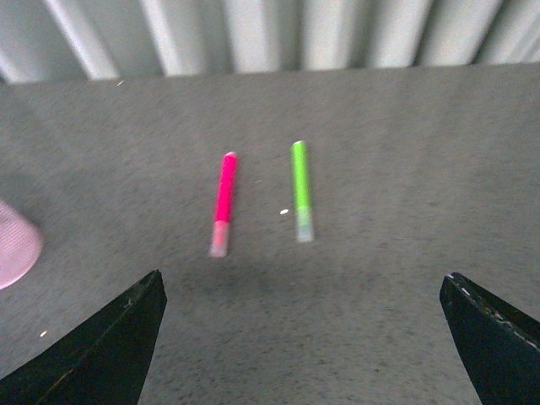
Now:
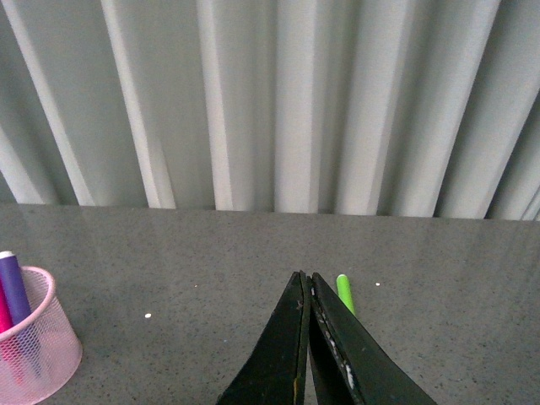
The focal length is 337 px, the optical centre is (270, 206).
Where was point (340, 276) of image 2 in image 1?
[296, 142]
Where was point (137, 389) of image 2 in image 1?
[97, 268]
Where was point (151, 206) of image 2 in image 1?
[91, 77]
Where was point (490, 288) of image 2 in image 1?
[454, 145]
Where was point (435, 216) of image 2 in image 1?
[413, 65]
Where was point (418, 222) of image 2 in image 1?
[391, 74]
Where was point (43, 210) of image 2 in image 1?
out of view
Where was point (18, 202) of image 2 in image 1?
out of view
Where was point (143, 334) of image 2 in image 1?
[97, 218]
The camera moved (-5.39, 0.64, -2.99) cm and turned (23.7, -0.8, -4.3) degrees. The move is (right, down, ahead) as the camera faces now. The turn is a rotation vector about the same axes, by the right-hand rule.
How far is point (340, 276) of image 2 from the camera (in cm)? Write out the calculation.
In image 1: (296, 142)
Lens distortion: small
Without the rotation = (296, 142) rotated by (-23.7, 0.8, 4.3) degrees = (301, 286)
Shift in x = 301 - 340 = -39 px
Pixels from centre = 301 - 270 = 31 px
Depth = (focal length * move right - pixels from centre * move ahead) / shift = (337 * (-5.39) - 31 * (-2.99)) / (-39) = (-1816.43 - (-92.69)) / (-39) = -1723.74 / (-39) = 44.2 cm
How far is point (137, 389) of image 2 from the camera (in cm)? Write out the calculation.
In image 1: (97, 268)
Lens distortion: small
Without the rotation = (97, 268) rotated by (-23.7, 0.8, 4.3) degrees = (62, 416)
Shift in x = 62 - 137 = -75 px
Pixels from centre = 62 - 270 = -208 px
Depth = (focal length * move right - pixels from centre * move ahead) / shift = (337 * (-5.39) - (-208) * (-2.99)) / (-75) = (-1816.43 - 621.92) / (-75) = -2438.35 / (-75) = 32.5 cm
